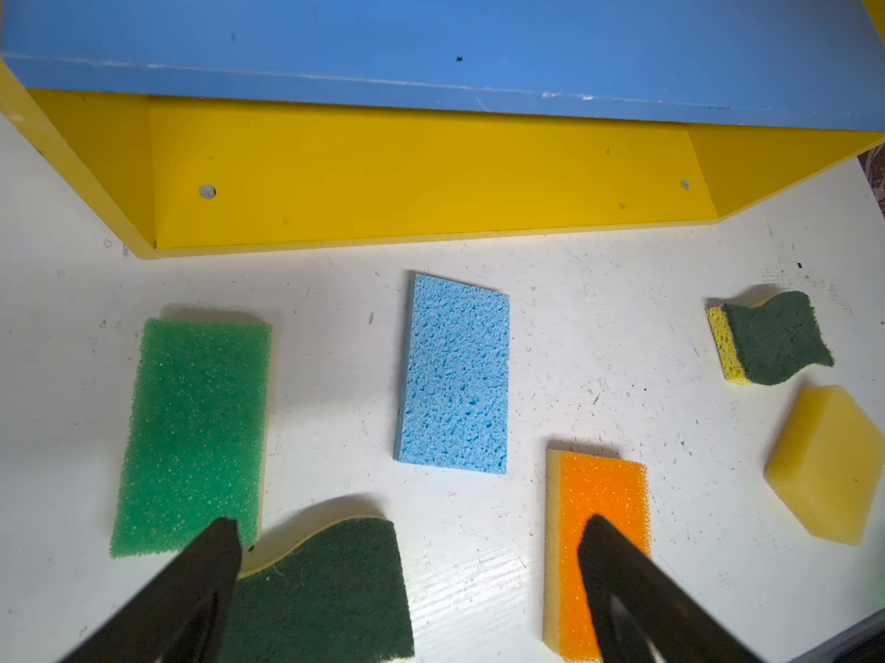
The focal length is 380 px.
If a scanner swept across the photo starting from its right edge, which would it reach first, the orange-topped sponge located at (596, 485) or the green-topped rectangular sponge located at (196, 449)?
The orange-topped sponge.
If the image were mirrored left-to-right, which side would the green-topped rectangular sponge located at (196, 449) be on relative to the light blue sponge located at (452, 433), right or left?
Right.
